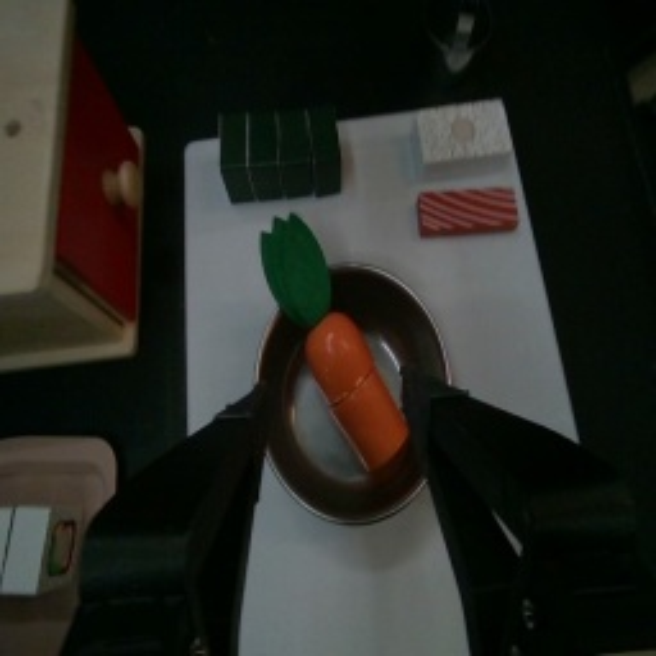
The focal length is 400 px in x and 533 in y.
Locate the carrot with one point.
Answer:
[362, 393]

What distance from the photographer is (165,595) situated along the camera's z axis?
69 mm

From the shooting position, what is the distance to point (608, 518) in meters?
0.072

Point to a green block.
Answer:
(275,149)

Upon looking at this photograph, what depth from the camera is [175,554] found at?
0.227 feet

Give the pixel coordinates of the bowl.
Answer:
[411, 313]

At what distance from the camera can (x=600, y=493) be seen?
73 mm

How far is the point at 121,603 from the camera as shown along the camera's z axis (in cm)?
6.9
